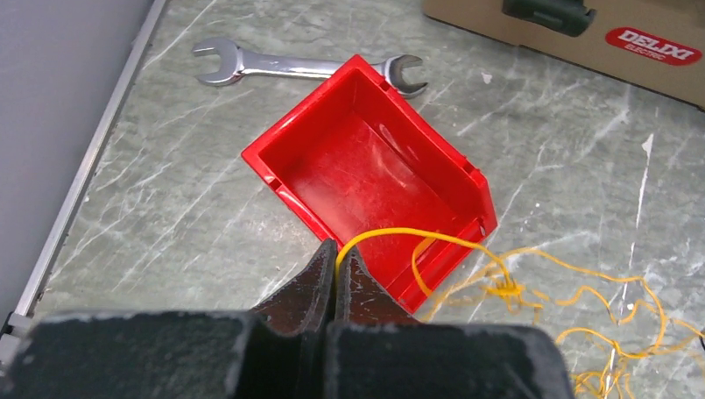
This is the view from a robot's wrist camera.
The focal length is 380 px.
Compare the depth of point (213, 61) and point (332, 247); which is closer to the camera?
Point (332, 247) is in front.
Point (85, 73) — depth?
Around 0.355m.
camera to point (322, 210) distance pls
0.349m.
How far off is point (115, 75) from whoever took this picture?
It's roughly 0.390m from the lens.
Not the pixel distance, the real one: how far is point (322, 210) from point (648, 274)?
The distance is about 0.318m.
